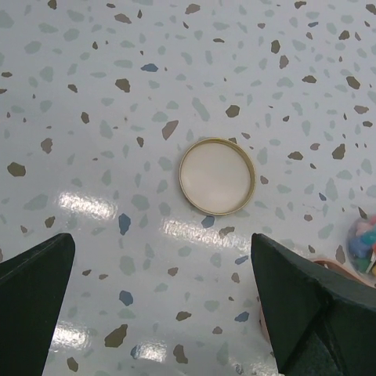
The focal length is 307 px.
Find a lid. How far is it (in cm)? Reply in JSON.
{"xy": [217, 176], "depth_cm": 33.9}
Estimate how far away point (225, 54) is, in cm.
37.7
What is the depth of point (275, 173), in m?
0.352
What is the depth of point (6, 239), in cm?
29.6
